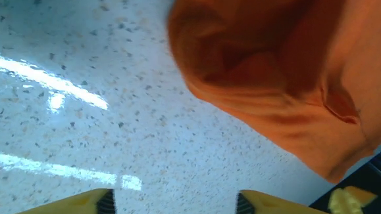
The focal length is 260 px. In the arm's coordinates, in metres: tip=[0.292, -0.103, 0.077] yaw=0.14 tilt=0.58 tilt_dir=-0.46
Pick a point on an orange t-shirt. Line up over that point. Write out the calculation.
Orange t-shirt: pixel (276, 49)
Where the gripper would land: (115, 95)
Gap right in the picture ≈ 0.087 m
Gap up in the picture ≈ 0.013 m
Picture right, in the arm's axes = (cos(yaw), sin(yaw)) = (cos(0.14), sin(0.14)) = (0.990, 0.140)
Picture up, in the arm's axes = (-sin(yaw), cos(yaw)) = (-0.140, 0.990)
Move = gap right × picture right + gap up × picture up = 0.087 × (0.990, 0.140) + 0.013 × (-0.140, 0.990) = (0.084, 0.025) m
New position = tip + move = (0.292, -0.103) + (0.084, 0.025) = (0.376, -0.078) m
Length of the move = √(0.084² + 0.025²) = 0.088 m
Lined up to begin with (within 0.02 m)? 0.088 ≥ 0.02, so no
